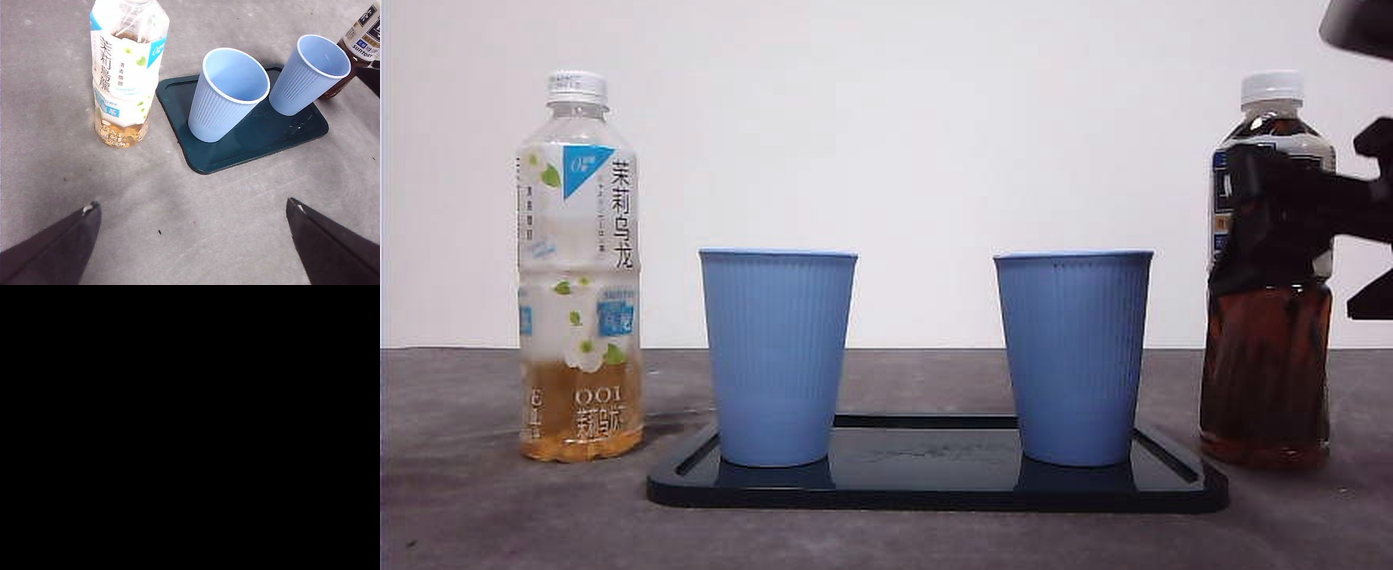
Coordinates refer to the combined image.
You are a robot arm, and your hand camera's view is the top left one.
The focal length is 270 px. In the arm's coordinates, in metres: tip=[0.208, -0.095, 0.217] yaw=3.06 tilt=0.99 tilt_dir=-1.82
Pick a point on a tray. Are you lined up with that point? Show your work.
Tray: pixel (261, 143)
Where the gripper would land if lowered straight down: (151, 278)
Offset right in the image ≈ 0.150 m
Offset up in the image ≈ 0.188 m
Image right, in the arm's axes = (cos(yaw), sin(yaw)) = (cos(3.06), sin(3.06)) = (-0.997, 0.082)
Image up, in the arm's axes = (-sin(yaw), cos(yaw)) = (-0.082, -0.997)
Move = offset right × image right + offset up × image up = 0.150 × (-0.997, 0.082) + 0.188 × (-0.082, -0.997) = (-0.165, -0.175) m
Target = tip + move = (0.208, -0.095) + (-0.165, -0.175) = (0.043, -0.270) m
Distance to move = √((-0.165)² + (-0.175)²) = 0.241 m
Lined up (within 0.02 m)? 0.241 ≥ 0.02, so no
